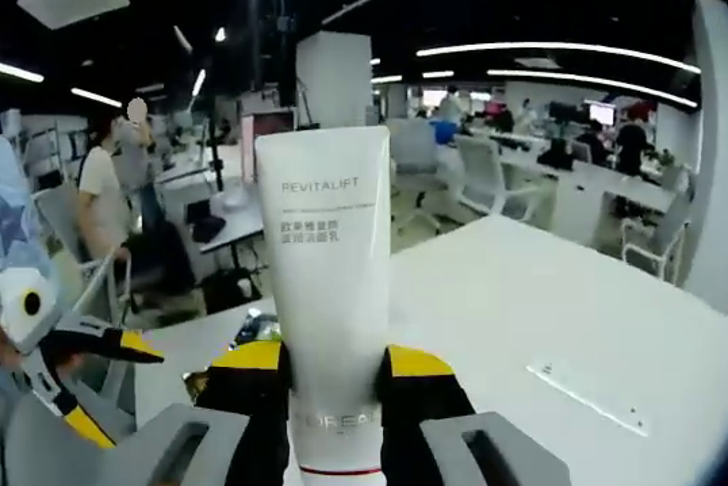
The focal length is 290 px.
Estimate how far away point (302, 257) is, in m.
0.082
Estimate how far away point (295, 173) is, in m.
0.081
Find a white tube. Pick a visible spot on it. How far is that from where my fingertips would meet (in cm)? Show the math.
Where the fingertips would meet: pixel (357, 330), depth ≈ 12.8 cm
White tube: pixel (325, 321), depth ≈ 8.4 cm
Forward = object depth - fingertip depth = 8.4 - 12.8 = -4.4 cm
Right of the fingertips ≈ -1.4 cm
Down from the fingertips ≈ -2.2 cm
Total distance = sqrt(forward^2 + right^2 + down^2) = sqrt((-4.4)^2 + (-1.4)^2 + (-2.2)^2) = 5.1 cm
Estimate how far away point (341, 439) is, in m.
0.088
